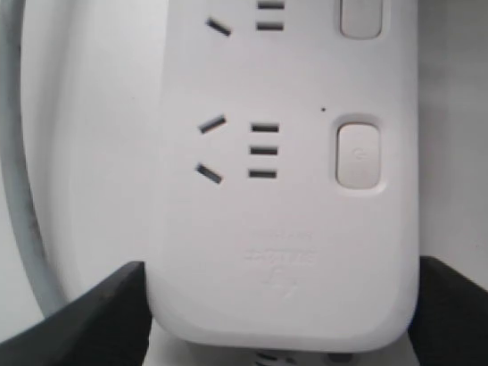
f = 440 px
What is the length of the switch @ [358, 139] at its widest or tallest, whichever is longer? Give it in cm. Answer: That's around 1.7 cm.
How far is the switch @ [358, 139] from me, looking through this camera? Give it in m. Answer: 0.114 m, roughly.
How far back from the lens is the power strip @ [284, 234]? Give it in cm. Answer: The depth is 11.0 cm.
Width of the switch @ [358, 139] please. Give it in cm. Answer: Roughly 1.1 cm.
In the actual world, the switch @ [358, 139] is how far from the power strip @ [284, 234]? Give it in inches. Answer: 1.2 in or so.
